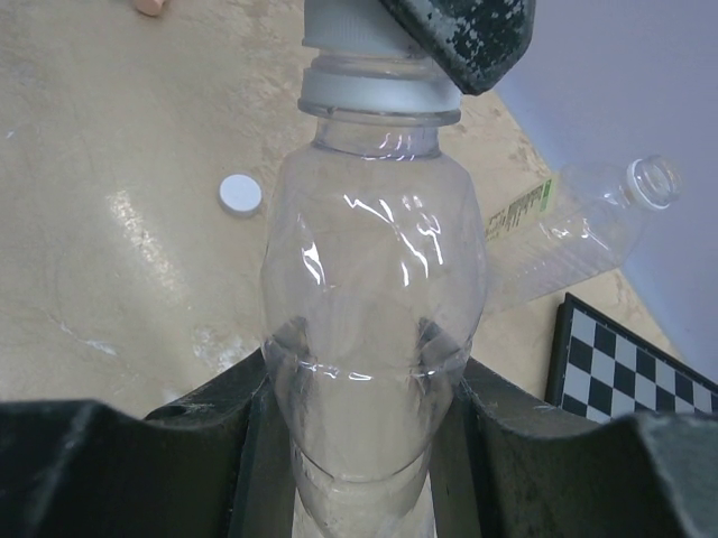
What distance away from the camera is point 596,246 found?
13.56 inches

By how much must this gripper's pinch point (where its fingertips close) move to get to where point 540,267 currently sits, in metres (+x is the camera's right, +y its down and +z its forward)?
(0.152, -0.025, 0.235)

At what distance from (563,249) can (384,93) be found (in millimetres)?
320

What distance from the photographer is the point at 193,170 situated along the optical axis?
0.41 metres

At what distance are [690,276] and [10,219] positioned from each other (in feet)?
2.48

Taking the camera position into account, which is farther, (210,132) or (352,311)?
(210,132)

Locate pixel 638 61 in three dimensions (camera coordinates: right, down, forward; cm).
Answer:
(32.2, -25.5, 51.8)

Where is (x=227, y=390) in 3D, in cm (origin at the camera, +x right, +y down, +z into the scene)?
(-2.7, 2.2, 8.6)

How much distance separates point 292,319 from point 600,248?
326 millimetres

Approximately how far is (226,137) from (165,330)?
199 millimetres

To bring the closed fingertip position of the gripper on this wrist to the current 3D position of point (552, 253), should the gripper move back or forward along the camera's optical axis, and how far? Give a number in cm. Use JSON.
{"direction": "forward", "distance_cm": 21.6}

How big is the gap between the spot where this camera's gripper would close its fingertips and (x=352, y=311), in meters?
0.07

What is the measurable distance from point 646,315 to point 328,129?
26.27 inches

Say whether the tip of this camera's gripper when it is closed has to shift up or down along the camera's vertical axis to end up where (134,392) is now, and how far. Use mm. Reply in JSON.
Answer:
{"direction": "down", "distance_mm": 72}

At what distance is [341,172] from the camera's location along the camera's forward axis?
0.08 metres

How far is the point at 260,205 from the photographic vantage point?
0.43 metres

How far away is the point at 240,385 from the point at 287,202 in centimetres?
3.8

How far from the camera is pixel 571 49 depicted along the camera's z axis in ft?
1.85

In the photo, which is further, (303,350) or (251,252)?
(251,252)

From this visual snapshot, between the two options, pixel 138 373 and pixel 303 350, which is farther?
pixel 138 373

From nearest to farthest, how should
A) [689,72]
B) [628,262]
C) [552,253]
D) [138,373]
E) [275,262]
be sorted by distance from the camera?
[275,262]
[138,373]
[552,253]
[689,72]
[628,262]

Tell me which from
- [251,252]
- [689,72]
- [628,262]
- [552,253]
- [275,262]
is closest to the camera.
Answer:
[275,262]

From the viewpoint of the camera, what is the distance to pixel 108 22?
1.391 ft

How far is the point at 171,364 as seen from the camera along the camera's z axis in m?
0.35

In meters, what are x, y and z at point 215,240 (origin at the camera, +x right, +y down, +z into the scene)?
(-0.137, -0.032, 0.398)

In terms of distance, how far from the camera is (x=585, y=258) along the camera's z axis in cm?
35.5

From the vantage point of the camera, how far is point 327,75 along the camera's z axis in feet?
0.26
